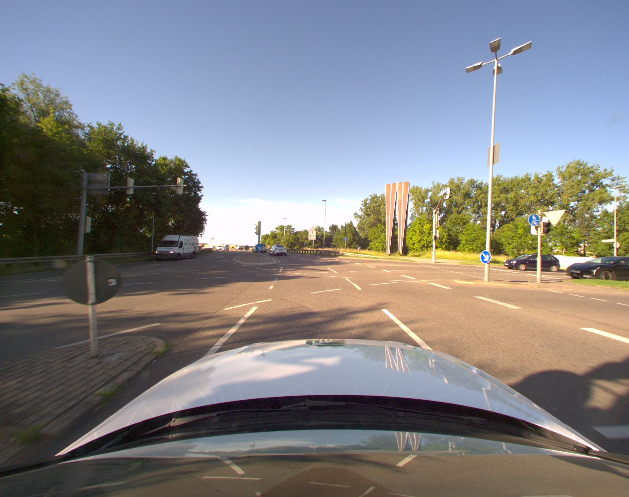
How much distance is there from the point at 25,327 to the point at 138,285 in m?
5.00

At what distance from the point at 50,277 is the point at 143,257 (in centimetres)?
1623

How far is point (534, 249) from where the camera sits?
5377 centimetres

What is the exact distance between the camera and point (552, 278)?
45.5ft

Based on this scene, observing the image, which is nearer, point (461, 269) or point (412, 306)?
point (412, 306)

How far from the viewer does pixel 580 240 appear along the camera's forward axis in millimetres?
49090

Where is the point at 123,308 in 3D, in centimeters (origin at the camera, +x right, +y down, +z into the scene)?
(-462, 143, 608)

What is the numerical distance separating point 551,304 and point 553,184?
8727 cm

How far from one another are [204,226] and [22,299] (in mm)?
44208

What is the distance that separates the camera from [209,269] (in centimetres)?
1548

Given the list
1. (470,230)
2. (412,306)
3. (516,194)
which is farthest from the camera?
(516,194)

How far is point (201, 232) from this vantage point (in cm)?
4823

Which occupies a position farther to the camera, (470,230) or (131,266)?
(470,230)

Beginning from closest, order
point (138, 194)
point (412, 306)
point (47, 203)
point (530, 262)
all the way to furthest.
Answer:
1. point (412, 306)
2. point (47, 203)
3. point (530, 262)
4. point (138, 194)

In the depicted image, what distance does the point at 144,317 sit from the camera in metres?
5.35

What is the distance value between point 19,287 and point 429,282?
1569 cm

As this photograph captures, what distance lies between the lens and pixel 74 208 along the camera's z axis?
19.8 metres

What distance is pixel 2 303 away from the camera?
6.46 meters

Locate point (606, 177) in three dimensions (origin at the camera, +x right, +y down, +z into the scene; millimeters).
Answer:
(73785, -17714, 59026)

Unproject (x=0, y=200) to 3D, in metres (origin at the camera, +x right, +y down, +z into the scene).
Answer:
(-18.73, -2.80, 15.21)

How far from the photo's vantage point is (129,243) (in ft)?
91.8

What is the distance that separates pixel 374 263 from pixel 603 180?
80.5m

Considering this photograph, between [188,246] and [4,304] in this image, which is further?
[188,246]
